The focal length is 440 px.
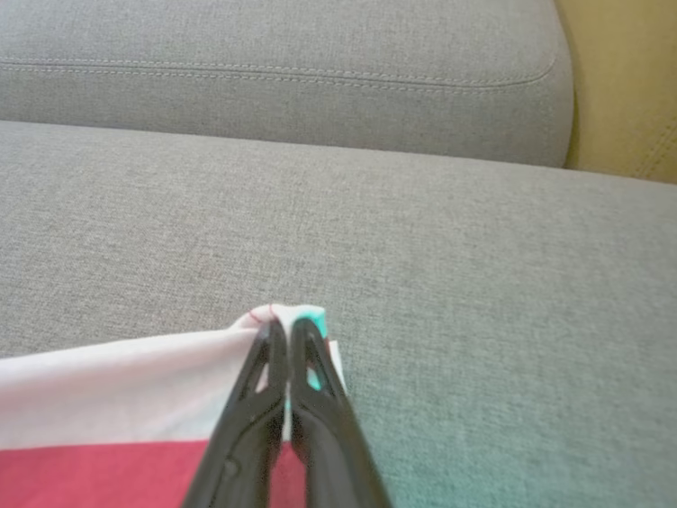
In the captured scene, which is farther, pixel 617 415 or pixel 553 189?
pixel 553 189

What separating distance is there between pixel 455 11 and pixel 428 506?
1.191 feet

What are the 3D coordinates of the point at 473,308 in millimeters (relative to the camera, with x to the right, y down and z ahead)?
(47, 19, 161)

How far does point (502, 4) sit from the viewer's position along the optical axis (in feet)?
1.26

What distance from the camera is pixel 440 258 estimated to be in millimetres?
178

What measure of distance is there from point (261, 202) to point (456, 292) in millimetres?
90

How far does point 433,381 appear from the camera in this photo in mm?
141

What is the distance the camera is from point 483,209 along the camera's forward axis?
0.20 m

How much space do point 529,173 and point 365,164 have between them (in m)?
0.08

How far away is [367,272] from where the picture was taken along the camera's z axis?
0.17 metres

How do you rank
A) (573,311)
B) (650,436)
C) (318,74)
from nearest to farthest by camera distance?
(650,436), (573,311), (318,74)

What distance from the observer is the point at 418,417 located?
0.13 m

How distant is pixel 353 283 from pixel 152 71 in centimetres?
28.9

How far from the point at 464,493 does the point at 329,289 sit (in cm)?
7.7

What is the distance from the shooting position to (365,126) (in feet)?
1.19

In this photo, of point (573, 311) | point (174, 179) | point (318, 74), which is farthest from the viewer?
point (318, 74)

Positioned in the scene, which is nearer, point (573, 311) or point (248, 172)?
point (573, 311)

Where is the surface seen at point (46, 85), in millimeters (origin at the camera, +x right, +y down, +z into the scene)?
(-248, -145, 361)

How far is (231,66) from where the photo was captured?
0.35 meters

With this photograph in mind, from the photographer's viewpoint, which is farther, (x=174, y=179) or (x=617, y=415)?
(x=174, y=179)

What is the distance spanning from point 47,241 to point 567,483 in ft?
0.67

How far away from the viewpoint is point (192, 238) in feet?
0.59

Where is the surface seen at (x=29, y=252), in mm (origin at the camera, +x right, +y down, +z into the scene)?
(-128, -1, 170)
